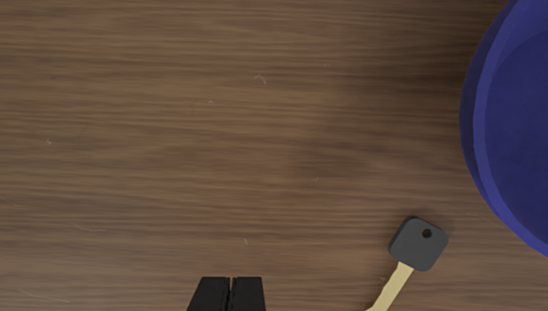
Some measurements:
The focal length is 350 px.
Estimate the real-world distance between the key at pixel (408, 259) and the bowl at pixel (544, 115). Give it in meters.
0.07 m
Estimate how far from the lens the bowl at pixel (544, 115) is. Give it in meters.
0.13 m
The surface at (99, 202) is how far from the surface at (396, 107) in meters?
0.12 m
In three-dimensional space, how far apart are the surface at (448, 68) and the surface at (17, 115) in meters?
0.16 m
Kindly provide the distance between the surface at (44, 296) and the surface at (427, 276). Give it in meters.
0.16 m
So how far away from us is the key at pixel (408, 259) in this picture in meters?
0.14 m
